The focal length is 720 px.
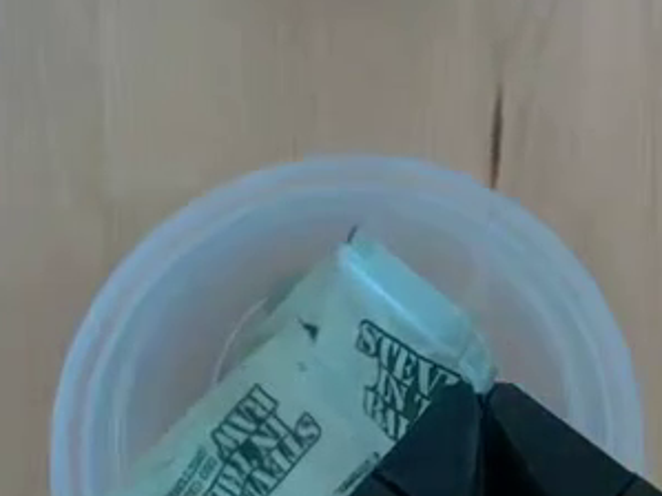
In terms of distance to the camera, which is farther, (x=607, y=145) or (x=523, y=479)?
(x=607, y=145)

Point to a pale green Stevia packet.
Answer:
[275,430]

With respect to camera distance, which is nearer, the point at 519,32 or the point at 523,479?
the point at 523,479

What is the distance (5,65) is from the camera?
18.1 centimetres

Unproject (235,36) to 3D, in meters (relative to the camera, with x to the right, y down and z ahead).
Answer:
(-0.023, -0.052, 0.184)

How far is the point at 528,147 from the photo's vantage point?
18.6 cm

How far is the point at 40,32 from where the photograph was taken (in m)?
0.182

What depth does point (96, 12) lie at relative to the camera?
7.20 inches

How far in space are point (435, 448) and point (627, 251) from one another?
5.02 inches

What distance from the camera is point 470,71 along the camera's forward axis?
0.186m

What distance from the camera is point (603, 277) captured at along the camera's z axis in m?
0.185

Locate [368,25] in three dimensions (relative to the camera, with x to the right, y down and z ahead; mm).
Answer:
(10, -56, 186)

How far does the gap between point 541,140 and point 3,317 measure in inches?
5.56

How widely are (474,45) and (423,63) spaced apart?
0.047 ft

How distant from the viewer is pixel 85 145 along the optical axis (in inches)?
7.12

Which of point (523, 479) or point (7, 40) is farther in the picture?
point (7, 40)

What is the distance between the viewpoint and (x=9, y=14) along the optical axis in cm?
18.2

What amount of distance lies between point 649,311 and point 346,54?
4.11 inches
